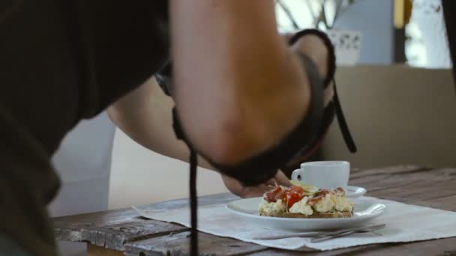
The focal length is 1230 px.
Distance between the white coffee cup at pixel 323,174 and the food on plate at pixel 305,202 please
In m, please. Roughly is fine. 0.29
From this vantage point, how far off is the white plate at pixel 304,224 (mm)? 1989
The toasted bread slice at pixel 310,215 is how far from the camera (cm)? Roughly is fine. 203
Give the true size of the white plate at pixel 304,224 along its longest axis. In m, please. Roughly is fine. 0.26
